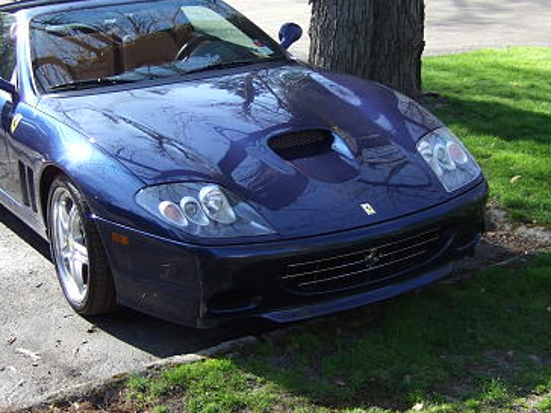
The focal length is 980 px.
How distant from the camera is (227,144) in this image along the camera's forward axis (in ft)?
14.6

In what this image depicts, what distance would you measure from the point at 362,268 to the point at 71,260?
55.8 inches

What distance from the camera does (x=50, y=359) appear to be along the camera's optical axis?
4241 millimetres

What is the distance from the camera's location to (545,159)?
21.7 ft

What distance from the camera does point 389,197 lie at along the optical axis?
4336 millimetres

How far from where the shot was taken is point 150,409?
12.3 ft

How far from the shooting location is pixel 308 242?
4.03m

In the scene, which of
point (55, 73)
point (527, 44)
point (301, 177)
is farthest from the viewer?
point (527, 44)

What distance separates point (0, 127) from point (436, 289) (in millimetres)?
2494

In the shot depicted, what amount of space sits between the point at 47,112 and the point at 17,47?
76 cm

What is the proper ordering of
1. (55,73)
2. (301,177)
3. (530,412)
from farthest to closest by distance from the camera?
(55,73) → (301,177) → (530,412)

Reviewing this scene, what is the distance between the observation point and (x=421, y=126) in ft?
16.0

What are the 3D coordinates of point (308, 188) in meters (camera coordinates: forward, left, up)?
(4.26, -0.14, 0.08)

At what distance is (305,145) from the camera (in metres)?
4.57

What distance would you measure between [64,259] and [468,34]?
356 inches

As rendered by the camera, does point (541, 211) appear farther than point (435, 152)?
Yes

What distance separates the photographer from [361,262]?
4.22 metres

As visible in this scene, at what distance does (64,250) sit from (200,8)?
1.92 m

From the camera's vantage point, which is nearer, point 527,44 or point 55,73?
point 55,73

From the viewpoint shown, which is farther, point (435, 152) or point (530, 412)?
point (435, 152)

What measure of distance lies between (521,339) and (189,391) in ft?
4.71

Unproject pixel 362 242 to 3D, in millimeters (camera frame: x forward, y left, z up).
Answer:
(4137, -363, -151)

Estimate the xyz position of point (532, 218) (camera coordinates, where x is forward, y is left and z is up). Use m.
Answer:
(5.65, -1.45, -0.07)
